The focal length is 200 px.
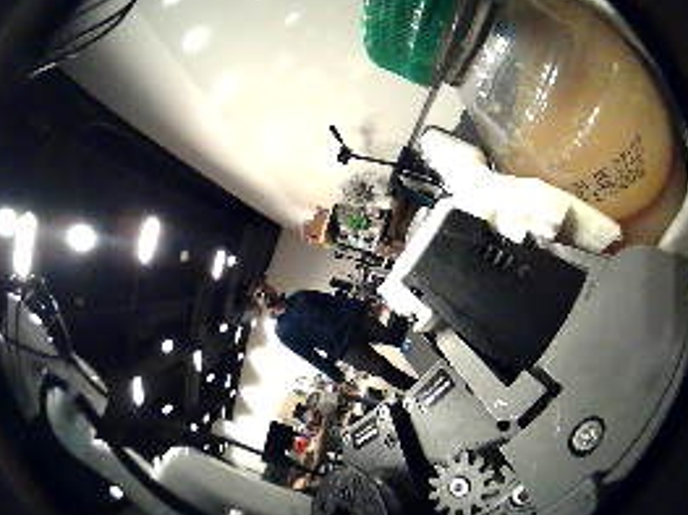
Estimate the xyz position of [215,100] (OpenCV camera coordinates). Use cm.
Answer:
(-87.5, -104.7, 95.8)

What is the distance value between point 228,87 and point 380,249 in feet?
5.21

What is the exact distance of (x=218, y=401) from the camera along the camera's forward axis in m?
4.72

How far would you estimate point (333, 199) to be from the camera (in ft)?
7.74

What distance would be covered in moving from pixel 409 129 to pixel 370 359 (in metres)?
1.60

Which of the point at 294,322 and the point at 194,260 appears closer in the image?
the point at 294,322

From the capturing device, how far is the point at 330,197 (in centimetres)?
230.9

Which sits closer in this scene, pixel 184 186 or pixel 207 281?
pixel 184 186

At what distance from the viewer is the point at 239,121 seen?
1.18 meters

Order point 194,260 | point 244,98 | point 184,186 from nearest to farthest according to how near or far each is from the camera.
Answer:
point 244,98 → point 184,186 → point 194,260

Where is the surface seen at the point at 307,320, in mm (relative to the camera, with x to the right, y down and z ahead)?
(-274, 473, 1460)

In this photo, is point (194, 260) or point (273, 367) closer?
point (194, 260)

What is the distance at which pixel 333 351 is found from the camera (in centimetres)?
148.7

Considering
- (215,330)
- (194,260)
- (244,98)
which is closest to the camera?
(244,98)

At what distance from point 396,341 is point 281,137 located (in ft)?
6.15

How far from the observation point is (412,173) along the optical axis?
1076 mm

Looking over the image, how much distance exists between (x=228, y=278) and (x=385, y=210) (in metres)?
4.74

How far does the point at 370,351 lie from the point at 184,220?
383.0cm

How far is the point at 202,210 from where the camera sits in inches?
135.69

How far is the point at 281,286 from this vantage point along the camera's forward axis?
6205 mm

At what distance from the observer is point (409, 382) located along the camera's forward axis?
152.2 centimetres

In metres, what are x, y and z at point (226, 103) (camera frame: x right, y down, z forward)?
(-0.793, -1.018, 0.981)

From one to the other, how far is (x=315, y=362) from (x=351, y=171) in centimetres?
152.5
